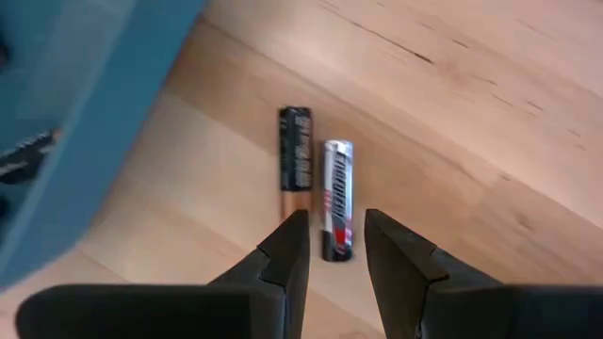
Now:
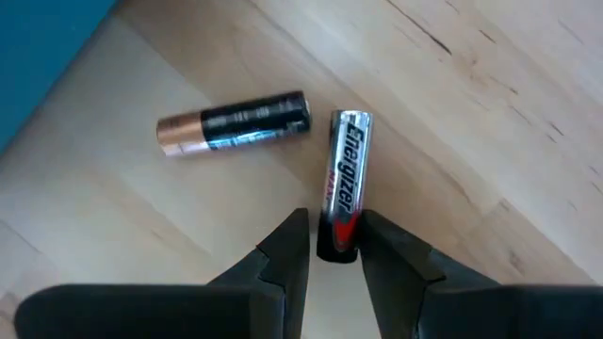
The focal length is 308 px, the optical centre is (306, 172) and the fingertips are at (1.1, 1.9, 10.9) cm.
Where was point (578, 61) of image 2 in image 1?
[545, 50]
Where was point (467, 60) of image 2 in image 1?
[448, 66]
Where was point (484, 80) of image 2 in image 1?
[466, 79]
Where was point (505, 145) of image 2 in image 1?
[495, 128]
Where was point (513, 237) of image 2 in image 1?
[517, 201]
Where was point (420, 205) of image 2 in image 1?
[430, 188]
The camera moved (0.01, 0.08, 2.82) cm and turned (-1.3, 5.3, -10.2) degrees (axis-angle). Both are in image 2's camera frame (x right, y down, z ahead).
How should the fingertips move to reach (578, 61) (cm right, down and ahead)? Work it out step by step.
Same point in image 1: (545, 50)
Lens distortion: small
Without the rotation = (545, 50) rotated by (1.3, -5.3, 10.2) degrees = (521, 90)
Shift in x = 521 − 578 = -57 px
Pixels from centre = 521 − 306 = 215 px
Depth = (focal length × move right − pixels from centre × move ahead) ÷ shift = (308 × 0.01 − 215 × 2.82) ÷ (-57) = (3.08 − 606.3) ÷ (-57) = -603.22 ÷ (-57) = 10.6 cm
Right of the camera ≈ 9.5 cm
Down from the camera ≈ -3.9 cm
From the fingertips = (right, down, depth) − fingertips = (9.5, -3.9, 10.6) − (1.1, 1.9, 10.9) = (8.4, -5.8, -0.3) cm
Would closing now pinch that exact spot? no
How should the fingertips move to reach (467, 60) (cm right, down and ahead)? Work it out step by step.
Same point in image 1: (448, 66)
Lens distortion: small
Without the rotation = (448, 66) rotated by (1.3, -5.3, 10.2) degrees = (432, 86)
Shift in x = 432 − 467 = -35 px
Pixels from centre = 432 − 306 = 126 px
Depth = (focal length × move right − pixels from centre × move ahead) ÷ shift = (308 × 0.01 − 126 × 2.82) ÷ (-35) = (3.08 − 355.32) ÷ (-35) = -352.24 ÷ (-35) = 10.1 cm
Right of the camera = (x − centre x) × depth ÷ focal length = (467 − 306) × 10.1 ÷ 308 = 5.3 cm
Down from the camera = (y − centre y) × depth ÷ focal length = (60 − 172) × 10.1 ÷ 308 = -3.7 cm
From the fingertips = (right, down, depth) − fingertips = (5.3, -3.7, 10.1) − (1.1, 1.9, 10.9) = (4.2, -5.6, -0.8) cm
Would closing now pinch that exact spot? no
